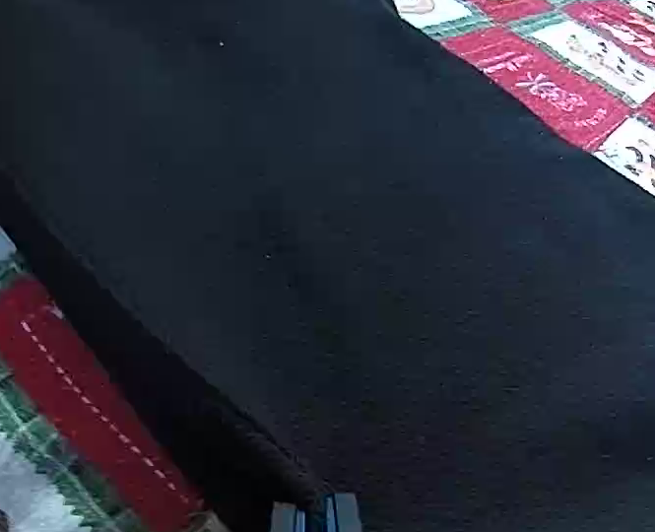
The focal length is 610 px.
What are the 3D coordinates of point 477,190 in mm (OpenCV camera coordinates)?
(42, -22, 168)

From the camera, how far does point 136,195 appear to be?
15.9 cm

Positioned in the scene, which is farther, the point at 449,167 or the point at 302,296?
the point at 449,167

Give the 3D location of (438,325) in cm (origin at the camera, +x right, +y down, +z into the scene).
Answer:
(2.7, 1.4, 14.2)

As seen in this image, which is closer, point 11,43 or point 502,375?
point 502,375

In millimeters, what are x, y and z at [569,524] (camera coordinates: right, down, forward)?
(54, 55, 116)

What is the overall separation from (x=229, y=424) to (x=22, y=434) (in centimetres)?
5.7

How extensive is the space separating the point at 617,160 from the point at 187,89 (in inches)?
6.73

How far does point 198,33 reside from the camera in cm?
20.3

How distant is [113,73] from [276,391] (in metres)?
0.123

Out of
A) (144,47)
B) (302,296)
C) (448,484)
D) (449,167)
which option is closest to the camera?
(448,484)

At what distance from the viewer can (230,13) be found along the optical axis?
0.682ft

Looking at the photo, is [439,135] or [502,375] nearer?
[502,375]

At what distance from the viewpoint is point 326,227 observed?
0.157 metres

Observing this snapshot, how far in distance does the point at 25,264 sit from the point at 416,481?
0.122 metres

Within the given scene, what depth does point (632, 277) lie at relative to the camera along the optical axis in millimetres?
156

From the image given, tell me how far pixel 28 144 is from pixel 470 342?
13.8 centimetres

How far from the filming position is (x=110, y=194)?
0.518 feet

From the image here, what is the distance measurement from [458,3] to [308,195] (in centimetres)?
20.2

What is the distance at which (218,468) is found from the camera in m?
0.124

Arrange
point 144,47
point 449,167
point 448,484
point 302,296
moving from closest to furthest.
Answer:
point 448,484 < point 302,296 < point 449,167 < point 144,47

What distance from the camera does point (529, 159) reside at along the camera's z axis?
18.0 cm

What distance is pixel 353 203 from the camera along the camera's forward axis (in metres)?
0.162
